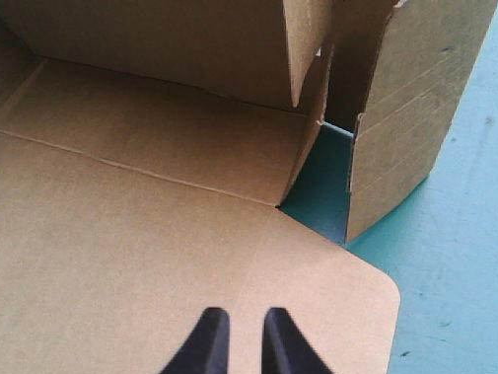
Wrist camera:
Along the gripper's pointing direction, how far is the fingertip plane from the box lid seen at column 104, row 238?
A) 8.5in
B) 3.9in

A

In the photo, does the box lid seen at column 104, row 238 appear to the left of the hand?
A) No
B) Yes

B

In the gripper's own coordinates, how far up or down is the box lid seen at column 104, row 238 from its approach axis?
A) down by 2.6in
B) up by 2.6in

A

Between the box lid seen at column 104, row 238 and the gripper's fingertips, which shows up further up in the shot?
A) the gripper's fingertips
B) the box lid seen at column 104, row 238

B

